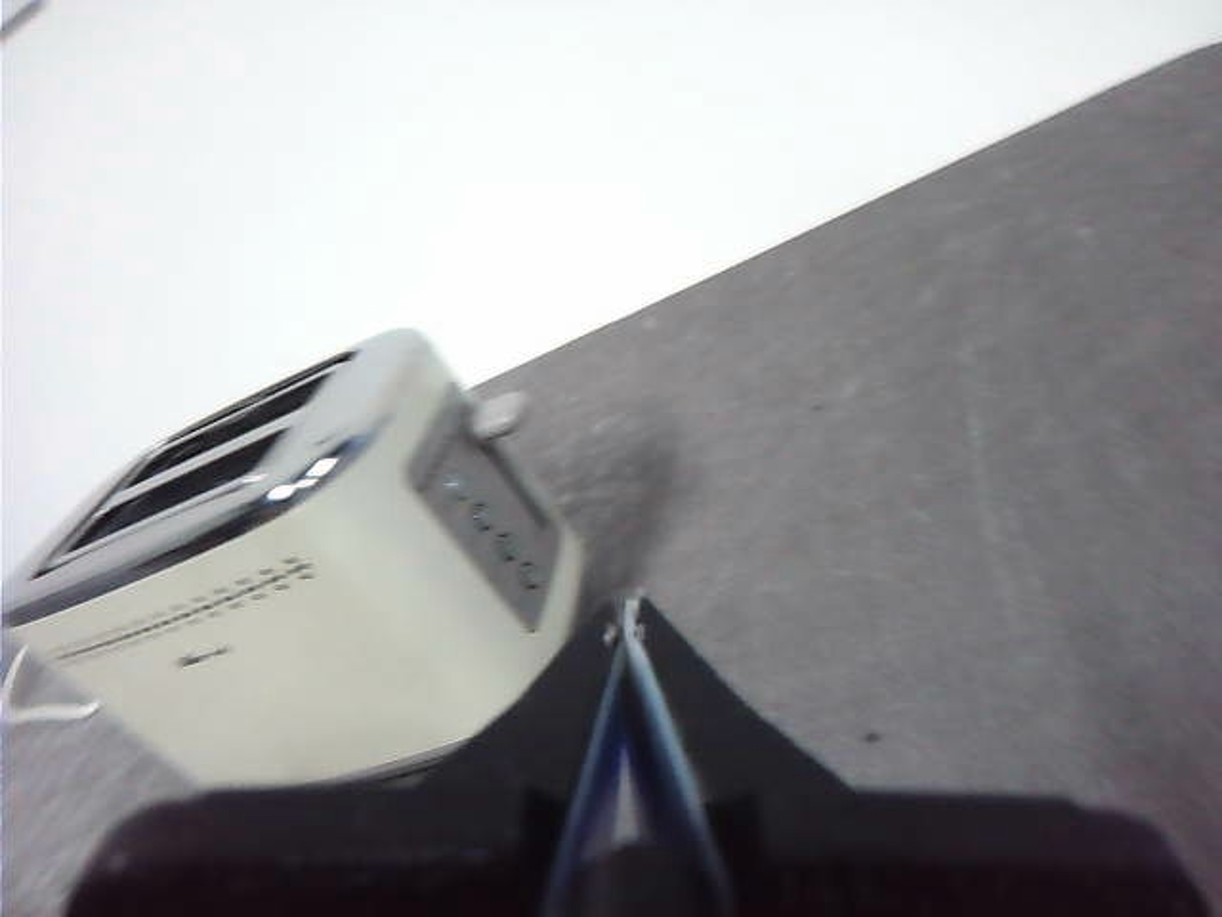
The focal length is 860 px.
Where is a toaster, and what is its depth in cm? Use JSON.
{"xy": [325, 581], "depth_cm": 36.8}
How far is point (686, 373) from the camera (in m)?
0.667
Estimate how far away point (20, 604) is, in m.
0.405
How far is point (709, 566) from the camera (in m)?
0.474
